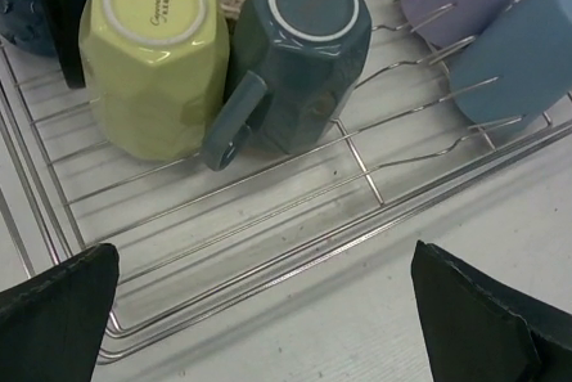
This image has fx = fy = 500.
If the wrist rolled 180 degrees so the camera is upside down, would the yellow-green faceted ceramic cup at (153,25) show up to the right or left of the teal cup at (301,37)?
Right
Is the yellow-green faceted ceramic cup at (153,25) closest to the right or left edge of the photo?
Left
